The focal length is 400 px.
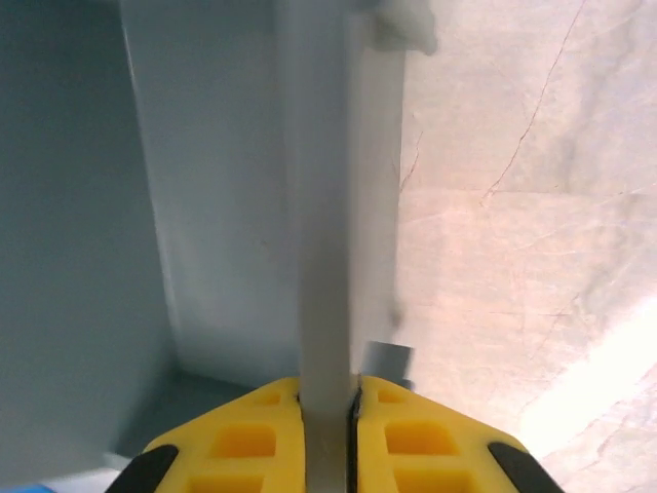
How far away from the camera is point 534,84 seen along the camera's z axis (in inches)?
5.72

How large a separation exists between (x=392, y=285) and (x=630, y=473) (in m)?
0.144

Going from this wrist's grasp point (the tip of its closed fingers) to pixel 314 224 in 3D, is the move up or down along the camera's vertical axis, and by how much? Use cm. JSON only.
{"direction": "up", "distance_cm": 3.9}

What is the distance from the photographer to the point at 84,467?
187 millimetres

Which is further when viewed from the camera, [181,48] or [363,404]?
[181,48]

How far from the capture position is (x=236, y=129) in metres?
0.185

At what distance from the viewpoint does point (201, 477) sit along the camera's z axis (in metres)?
0.057

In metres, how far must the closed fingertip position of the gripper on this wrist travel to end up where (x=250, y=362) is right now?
0.136

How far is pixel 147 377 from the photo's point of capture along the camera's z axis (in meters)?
0.217

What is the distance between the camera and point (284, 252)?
0.194m

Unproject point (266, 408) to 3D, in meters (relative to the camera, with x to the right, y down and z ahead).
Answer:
(-0.011, 0.030, 0.075)

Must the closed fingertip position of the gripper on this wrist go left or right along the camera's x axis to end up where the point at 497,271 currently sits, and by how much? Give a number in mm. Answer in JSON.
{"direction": "right", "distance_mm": 74}

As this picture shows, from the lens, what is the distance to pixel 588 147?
147 millimetres

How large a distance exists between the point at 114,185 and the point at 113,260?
0.036 metres

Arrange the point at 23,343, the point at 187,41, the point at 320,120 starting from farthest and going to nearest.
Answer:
the point at 187,41 → the point at 23,343 → the point at 320,120

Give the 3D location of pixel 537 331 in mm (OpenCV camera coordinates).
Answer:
(96, 37, 180)

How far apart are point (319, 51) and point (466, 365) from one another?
178 millimetres

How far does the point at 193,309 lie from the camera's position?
0.731ft

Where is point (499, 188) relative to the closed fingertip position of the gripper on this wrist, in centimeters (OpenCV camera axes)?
(7.0, -5.9, 7.0)

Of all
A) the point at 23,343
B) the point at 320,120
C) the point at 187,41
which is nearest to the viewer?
the point at 320,120

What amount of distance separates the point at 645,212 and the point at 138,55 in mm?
227

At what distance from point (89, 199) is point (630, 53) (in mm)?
219

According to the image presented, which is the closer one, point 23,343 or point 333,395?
point 333,395

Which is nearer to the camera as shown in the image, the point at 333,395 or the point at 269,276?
the point at 333,395

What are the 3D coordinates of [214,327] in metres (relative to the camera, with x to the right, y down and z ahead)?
(-0.060, 0.043, 0.221)

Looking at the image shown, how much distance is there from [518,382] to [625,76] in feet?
0.445

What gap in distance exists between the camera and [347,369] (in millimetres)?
72
